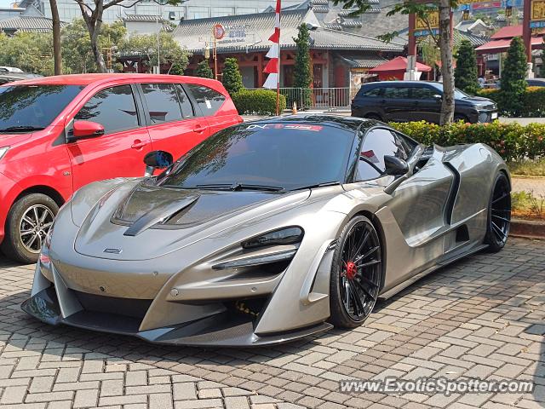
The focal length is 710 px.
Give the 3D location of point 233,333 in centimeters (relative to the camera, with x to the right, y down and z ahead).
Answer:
(-22, 73, 398)

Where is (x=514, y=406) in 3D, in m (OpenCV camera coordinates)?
(1.19, 0.99, 3.48)

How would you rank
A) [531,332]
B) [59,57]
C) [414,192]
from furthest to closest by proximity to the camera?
[59,57] → [414,192] → [531,332]

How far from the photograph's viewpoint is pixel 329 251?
4.27 metres

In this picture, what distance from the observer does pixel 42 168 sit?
6637 mm

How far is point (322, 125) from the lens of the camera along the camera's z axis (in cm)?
543

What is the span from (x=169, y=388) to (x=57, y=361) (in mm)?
815

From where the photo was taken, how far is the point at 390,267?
492cm

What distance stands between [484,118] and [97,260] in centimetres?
1895

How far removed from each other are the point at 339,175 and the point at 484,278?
180 cm

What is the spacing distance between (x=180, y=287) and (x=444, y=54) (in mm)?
6852

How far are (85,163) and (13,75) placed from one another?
24.4 ft

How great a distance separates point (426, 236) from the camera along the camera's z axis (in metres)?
5.45

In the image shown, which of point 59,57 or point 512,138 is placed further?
point 59,57

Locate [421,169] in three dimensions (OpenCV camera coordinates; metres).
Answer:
(1.20, -0.28, 5.72)

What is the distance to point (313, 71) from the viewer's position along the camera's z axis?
149 feet

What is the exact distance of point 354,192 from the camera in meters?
4.78

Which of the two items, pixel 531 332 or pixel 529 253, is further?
pixel 529 253

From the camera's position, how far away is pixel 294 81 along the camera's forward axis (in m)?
39.1

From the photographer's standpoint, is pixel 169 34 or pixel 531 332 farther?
pixel 169 34

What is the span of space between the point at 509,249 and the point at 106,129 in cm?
426

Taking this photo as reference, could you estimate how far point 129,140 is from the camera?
7.50m

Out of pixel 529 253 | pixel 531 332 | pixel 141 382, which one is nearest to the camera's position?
pixel 141 382
